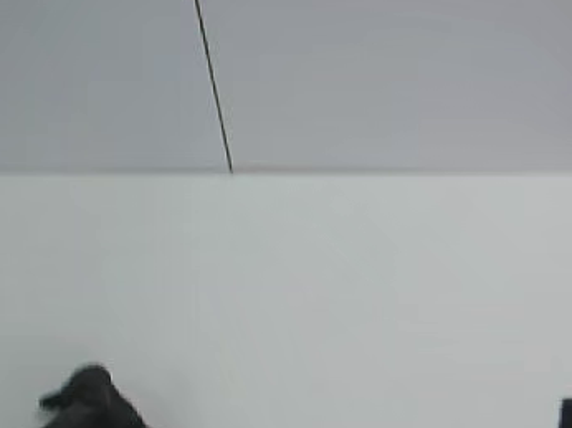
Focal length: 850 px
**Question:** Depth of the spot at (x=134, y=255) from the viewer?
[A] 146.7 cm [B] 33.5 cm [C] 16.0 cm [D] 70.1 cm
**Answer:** D

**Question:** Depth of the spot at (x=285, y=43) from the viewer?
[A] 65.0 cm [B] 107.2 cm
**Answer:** A

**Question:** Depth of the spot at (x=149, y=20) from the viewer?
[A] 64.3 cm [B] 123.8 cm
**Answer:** A

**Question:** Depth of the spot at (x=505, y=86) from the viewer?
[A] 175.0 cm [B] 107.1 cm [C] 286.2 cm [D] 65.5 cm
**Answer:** D

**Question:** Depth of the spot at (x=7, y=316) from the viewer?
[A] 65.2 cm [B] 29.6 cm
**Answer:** A

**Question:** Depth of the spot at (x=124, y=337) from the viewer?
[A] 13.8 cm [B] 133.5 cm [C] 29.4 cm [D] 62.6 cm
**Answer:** D

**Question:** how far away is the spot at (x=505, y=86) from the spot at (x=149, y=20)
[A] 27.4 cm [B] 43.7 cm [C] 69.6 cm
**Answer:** A

